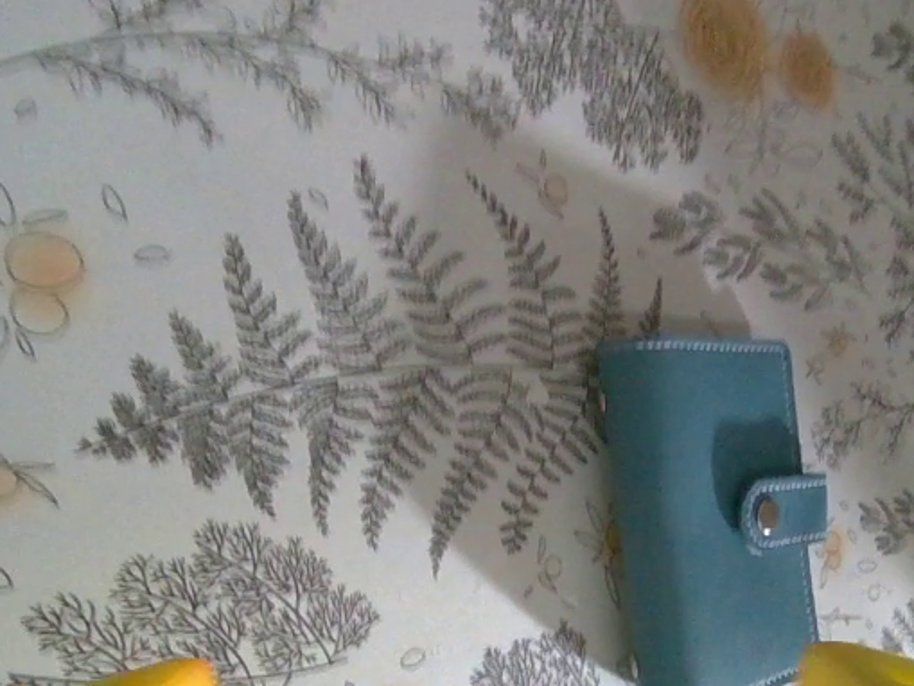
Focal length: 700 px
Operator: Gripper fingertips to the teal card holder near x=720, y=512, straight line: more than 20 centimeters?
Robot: No.
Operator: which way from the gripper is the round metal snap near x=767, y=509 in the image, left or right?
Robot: Right.
